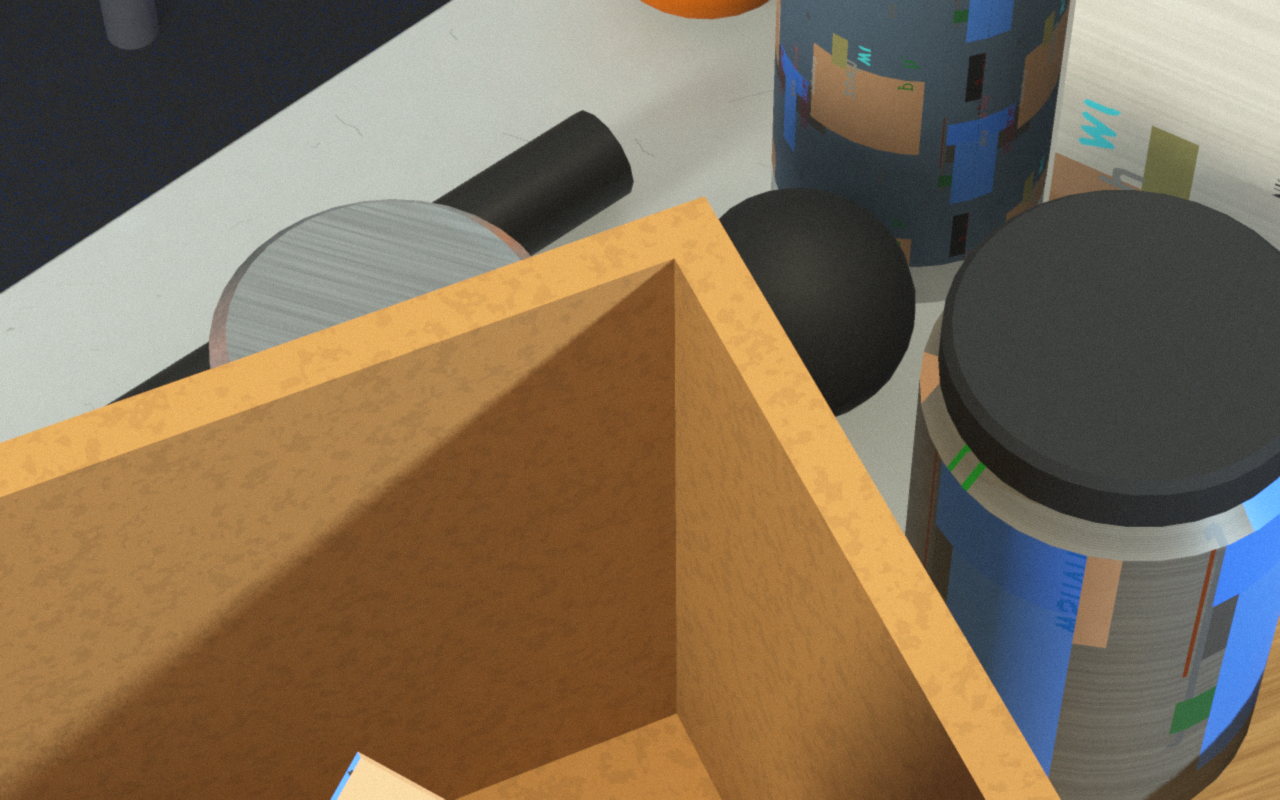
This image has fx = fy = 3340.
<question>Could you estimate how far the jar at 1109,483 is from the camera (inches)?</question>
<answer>25.3 in.</answer>
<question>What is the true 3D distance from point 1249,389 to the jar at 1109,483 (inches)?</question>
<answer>1.4 in.</answer>
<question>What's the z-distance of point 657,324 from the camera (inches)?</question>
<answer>25.3 in.</answer>
